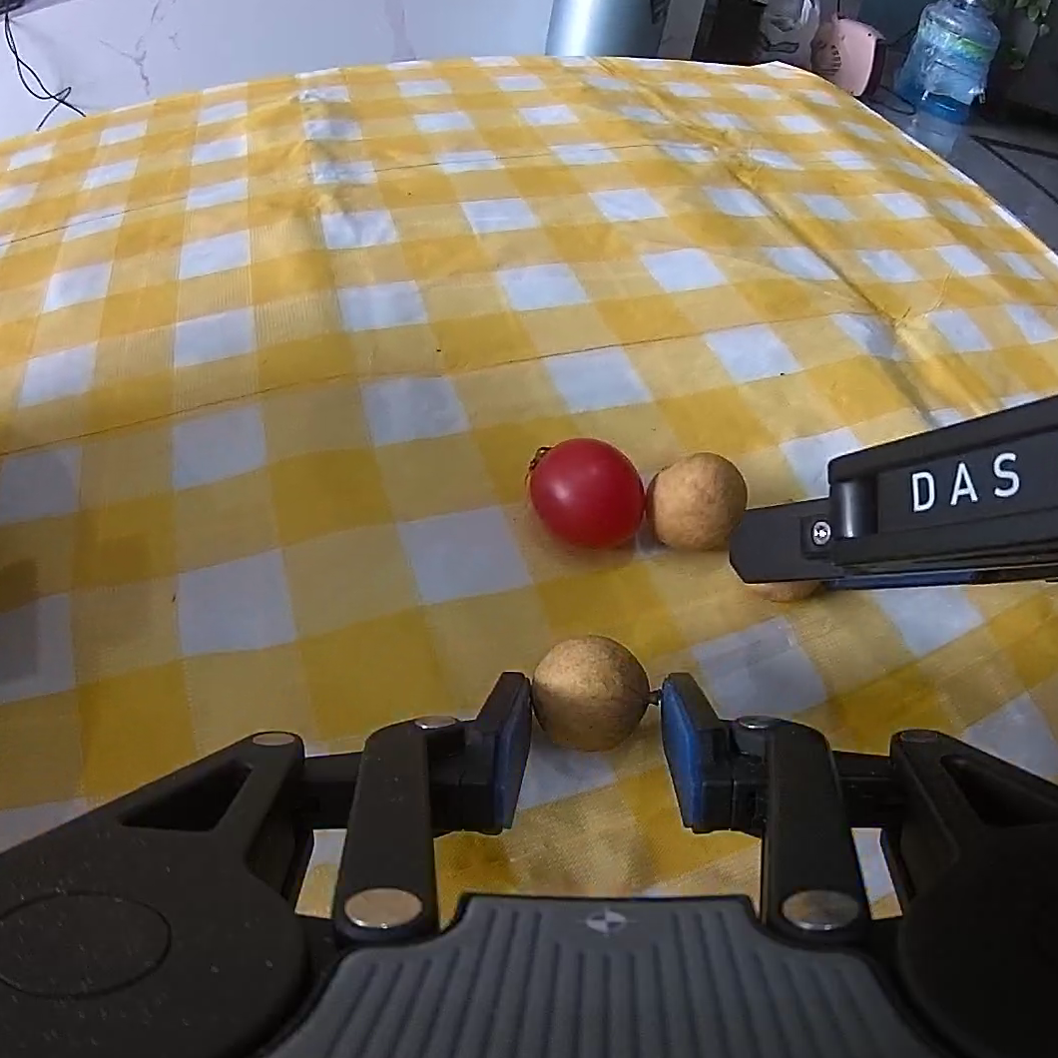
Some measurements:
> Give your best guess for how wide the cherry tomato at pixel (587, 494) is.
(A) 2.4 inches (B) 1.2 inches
B
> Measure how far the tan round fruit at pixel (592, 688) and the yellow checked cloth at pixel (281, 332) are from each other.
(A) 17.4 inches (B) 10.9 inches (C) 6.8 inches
C
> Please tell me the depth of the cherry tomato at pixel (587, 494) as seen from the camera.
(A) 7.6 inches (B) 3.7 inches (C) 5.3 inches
A
